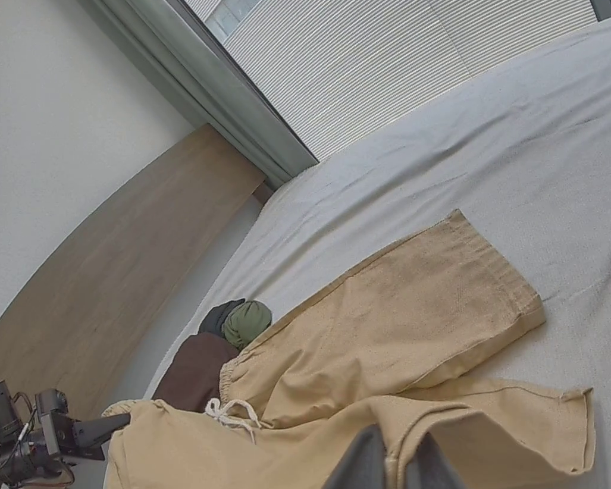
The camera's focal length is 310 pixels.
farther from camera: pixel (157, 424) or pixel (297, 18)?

pixel (297, 18)

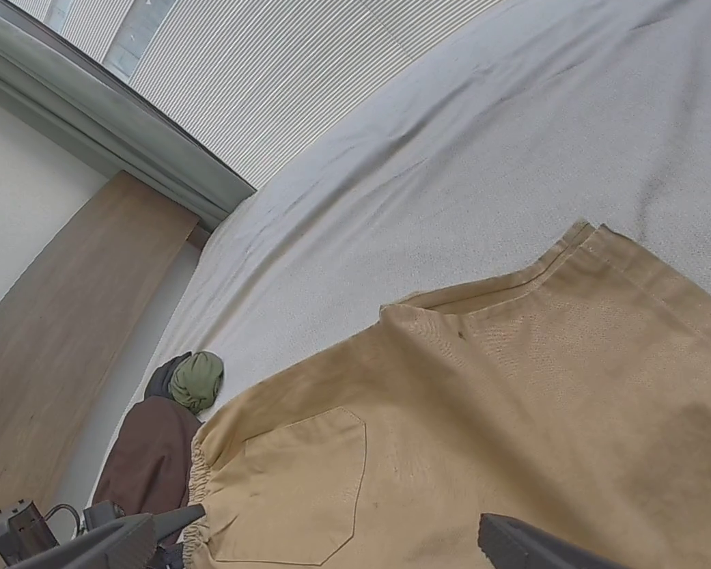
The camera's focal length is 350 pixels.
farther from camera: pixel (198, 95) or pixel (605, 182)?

pixel (198, 95)

